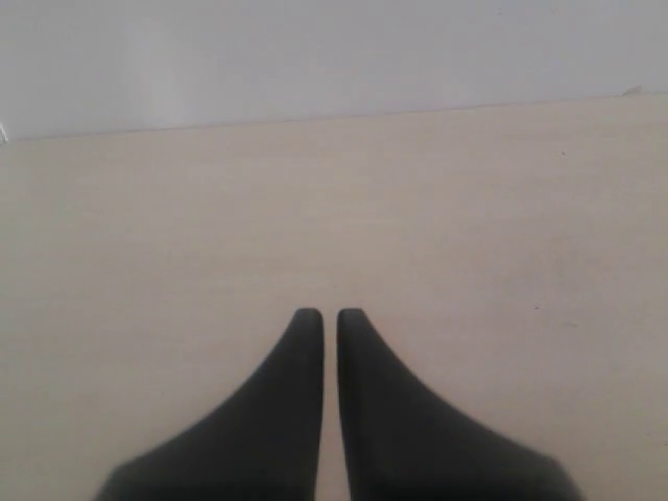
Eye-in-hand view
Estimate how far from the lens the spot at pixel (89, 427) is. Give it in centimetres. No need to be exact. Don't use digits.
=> thirty centimetres
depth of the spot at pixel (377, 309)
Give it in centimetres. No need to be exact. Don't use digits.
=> thirty-seven centimetres
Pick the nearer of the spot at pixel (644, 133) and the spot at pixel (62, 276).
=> the spot at pixel (62, 276)
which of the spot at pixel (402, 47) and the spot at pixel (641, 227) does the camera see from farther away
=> the spot at pixel (402, 47)
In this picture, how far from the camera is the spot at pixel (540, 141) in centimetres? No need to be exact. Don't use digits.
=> fifty-eight centimetres
